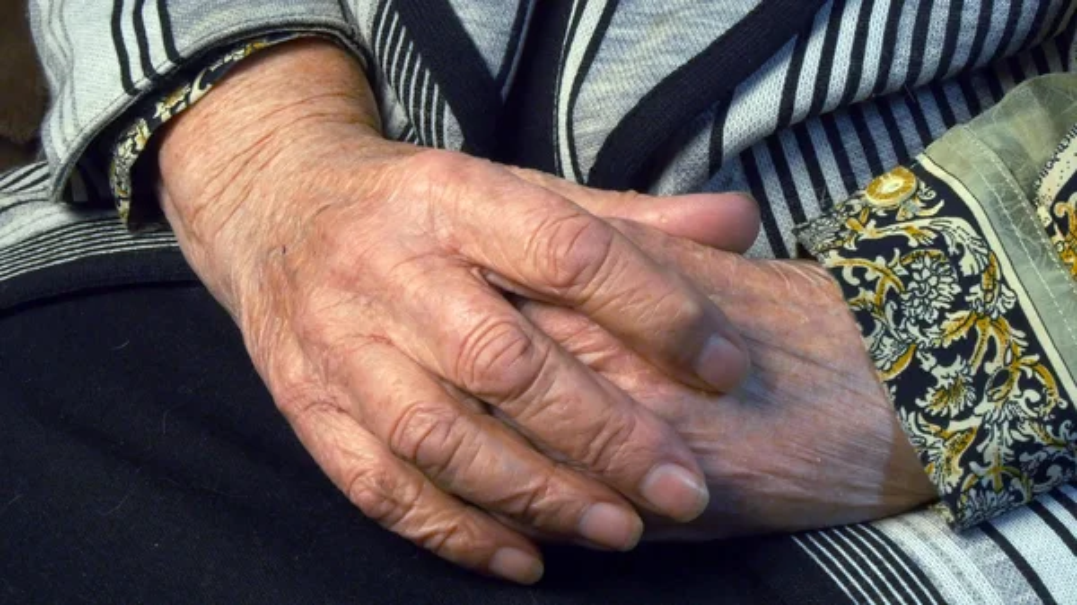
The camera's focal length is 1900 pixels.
Q1. Is the sleeve cuff at pixel [160, 117] more than 0.2 meters from where the picture was taken?
A1. yes

Q2. Tell me the distance from the camera to the spot at pixel [462, 135]. [m]
A2. 0.452

Q3. Find out if the spot at pixel [643, 219] is farther than 0.2 meters from the camera
A3. yes

